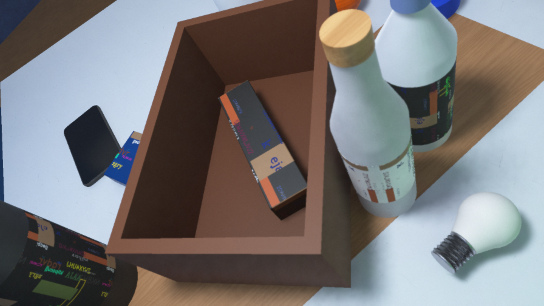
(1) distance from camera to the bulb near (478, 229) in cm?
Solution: About 31.4 cm.
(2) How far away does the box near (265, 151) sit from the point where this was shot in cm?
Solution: About 43.5 cm.
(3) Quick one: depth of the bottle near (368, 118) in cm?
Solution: About 25.8 cm.
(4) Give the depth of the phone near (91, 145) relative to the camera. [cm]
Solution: About 60.3 cm.
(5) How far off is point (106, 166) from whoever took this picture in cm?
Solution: About 56.6 cm.
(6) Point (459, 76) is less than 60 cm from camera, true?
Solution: Yes.
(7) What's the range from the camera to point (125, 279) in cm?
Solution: About 43.8 cm.
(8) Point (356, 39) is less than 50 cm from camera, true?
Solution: Yes.
